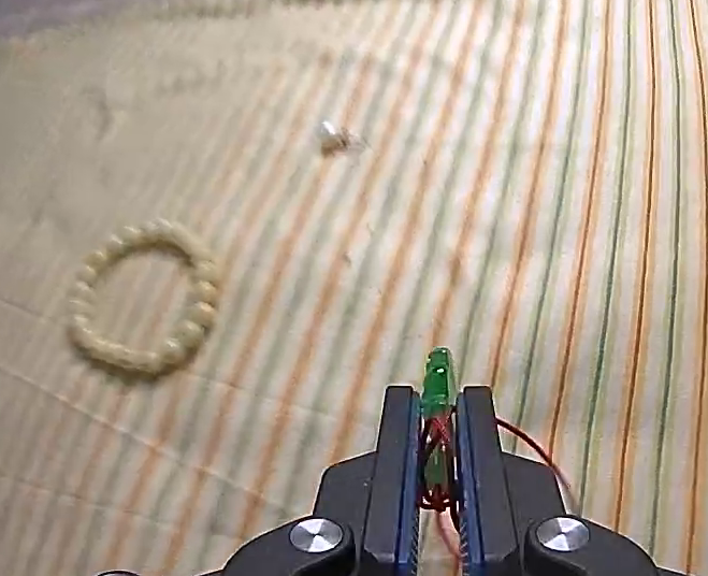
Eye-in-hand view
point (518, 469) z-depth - 3.8 in
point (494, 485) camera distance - 3.6 in
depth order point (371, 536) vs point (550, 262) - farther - point (550, 262)
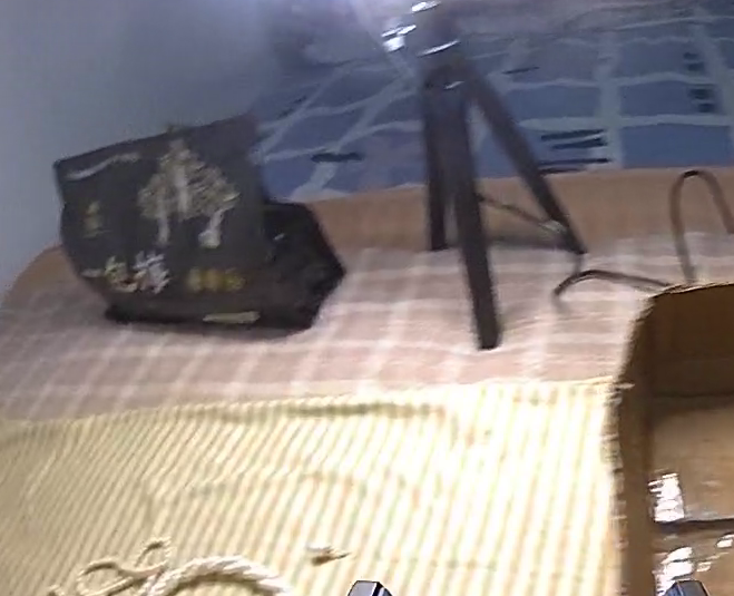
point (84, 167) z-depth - 20.5 in
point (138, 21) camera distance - 35.2 in
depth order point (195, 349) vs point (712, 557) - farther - point (195, 349)
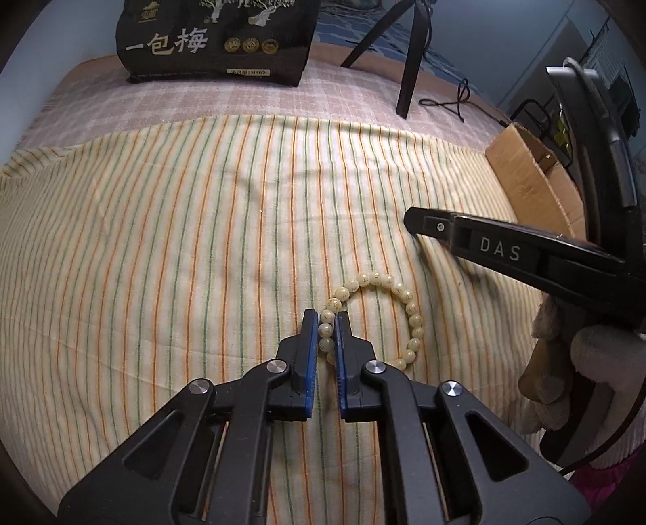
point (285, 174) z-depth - 6.3 in
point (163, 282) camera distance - 4.4 in
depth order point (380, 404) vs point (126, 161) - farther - point (126, 161)
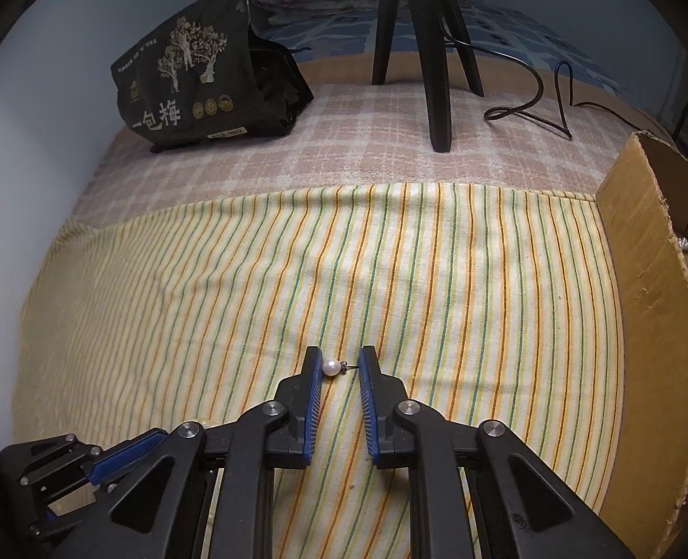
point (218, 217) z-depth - 7.0 in
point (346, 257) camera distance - 5.5 in
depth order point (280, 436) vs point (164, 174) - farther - point (164, 174)
